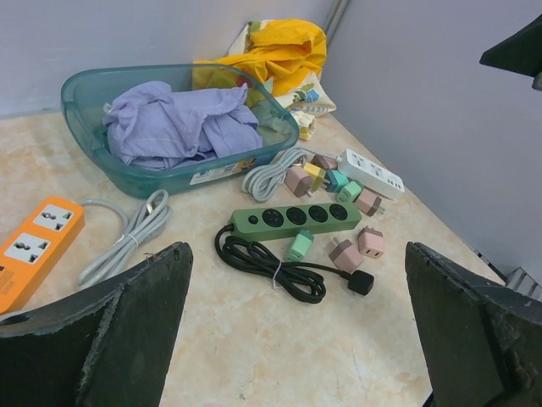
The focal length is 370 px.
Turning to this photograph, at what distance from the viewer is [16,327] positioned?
6.8 centimetres

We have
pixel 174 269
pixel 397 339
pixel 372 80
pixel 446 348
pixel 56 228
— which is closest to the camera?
pixel 446 348

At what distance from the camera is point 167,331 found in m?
0.124

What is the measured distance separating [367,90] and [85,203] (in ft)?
2.323

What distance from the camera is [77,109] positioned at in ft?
1.766

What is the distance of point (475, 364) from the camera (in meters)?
0.088

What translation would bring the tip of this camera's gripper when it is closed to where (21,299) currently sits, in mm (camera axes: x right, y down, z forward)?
(-281, 85, 265)

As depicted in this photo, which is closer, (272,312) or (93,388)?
(93,388)

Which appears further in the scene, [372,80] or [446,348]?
[372,80]

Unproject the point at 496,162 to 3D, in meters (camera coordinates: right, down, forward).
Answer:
(0.488, -0.089, 0.754)

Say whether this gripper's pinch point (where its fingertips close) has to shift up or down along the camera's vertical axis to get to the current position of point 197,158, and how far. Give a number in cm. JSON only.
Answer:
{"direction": "up", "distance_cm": 9.5}

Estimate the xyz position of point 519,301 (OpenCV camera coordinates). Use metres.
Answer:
(0.061, 0.024, 0.085)

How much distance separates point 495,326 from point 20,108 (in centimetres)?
73.4

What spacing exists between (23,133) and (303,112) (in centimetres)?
51.1

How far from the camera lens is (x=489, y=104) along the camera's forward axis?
28.87 inches

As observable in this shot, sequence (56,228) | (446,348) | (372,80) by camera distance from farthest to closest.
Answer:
(372,80) → (56,228) → (446,348)

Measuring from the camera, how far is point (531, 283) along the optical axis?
75.9 centimetres

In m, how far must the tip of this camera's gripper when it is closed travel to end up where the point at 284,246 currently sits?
0.458

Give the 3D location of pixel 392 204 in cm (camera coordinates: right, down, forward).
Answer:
(26.5, 0.3, 77.9)

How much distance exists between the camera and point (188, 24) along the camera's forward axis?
27.92 inches

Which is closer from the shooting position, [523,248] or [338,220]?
[338,220]

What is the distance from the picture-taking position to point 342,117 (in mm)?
1004

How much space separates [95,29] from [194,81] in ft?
0.633

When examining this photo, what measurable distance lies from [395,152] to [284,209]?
0.444 meters

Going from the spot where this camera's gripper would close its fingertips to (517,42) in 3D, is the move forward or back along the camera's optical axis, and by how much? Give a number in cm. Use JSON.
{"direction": "forward", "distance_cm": 21.8}

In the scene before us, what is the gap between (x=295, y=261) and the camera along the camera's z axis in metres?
0.568

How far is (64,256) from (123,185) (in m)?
0.124
